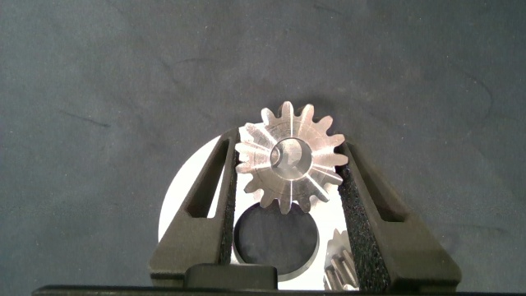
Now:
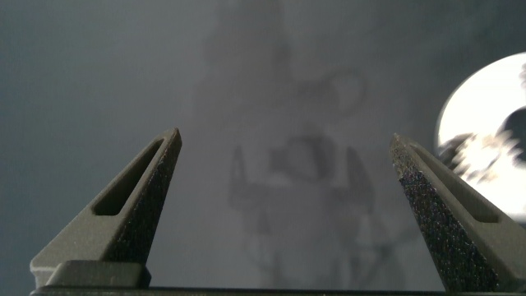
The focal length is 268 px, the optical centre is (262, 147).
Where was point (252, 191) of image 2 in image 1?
out of view
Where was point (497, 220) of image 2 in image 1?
on the gripper
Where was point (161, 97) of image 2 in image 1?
out of view
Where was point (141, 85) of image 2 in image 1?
out of view
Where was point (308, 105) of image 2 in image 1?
out of view
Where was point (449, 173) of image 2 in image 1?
on the gripper
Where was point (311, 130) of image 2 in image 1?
out of view
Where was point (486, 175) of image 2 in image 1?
out of view
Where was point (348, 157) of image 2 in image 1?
out of view
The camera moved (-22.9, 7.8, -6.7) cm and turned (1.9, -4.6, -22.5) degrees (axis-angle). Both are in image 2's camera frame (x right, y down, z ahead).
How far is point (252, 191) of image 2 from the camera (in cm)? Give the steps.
In image 1: out of view, so can't triangulate
Estimated depth ≈ 26.0 cm
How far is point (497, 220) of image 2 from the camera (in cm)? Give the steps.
In image 1: it moves with the camera, so can't triangulate
Estimated depth ≈ 7.8 cm
